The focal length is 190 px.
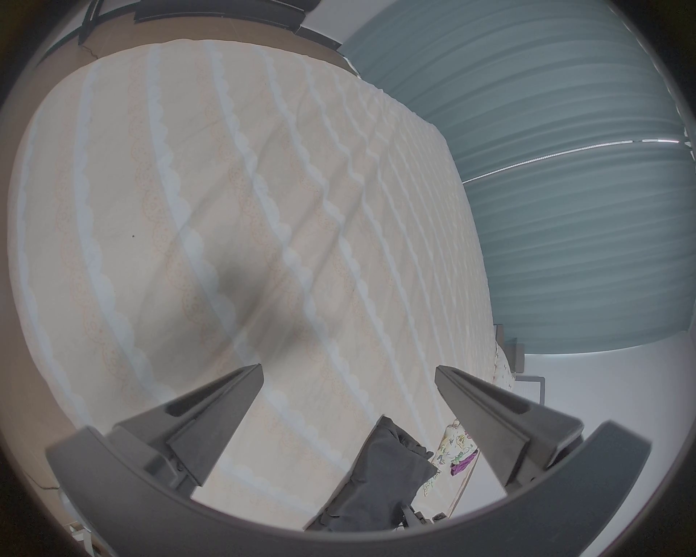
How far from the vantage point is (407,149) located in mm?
412

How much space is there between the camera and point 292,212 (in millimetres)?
181

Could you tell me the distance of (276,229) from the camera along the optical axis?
0.167 m

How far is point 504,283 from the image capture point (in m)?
1.265

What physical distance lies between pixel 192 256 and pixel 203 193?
5.4 cm

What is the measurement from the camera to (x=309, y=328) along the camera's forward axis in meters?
0.181

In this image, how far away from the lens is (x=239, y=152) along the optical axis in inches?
5.70

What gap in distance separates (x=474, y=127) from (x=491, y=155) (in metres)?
0.220

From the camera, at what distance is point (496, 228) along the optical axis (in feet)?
3.726

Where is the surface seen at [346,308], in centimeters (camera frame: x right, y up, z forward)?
(0.0, -3.4, 21.6)

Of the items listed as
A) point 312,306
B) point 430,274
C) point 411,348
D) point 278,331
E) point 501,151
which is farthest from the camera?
point 501,151

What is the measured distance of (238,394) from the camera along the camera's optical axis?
0.224ft

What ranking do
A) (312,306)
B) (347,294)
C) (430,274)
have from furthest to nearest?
(430,274)
(347,294)
(312,306)

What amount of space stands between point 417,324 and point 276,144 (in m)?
0.347

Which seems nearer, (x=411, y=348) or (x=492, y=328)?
(x=411, y=348)

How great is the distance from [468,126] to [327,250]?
1483 mm

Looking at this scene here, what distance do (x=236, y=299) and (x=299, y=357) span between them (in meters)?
0.079

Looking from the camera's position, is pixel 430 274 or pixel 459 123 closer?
pixel 430 274

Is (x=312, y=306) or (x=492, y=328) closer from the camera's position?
(x=312, y=306)

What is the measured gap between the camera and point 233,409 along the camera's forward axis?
63mm

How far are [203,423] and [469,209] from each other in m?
1.223

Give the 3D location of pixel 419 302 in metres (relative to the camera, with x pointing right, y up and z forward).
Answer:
(0.137, -0.046, 0.338)

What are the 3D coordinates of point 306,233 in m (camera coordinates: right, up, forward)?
(-0.042, 0.047, 0.190)
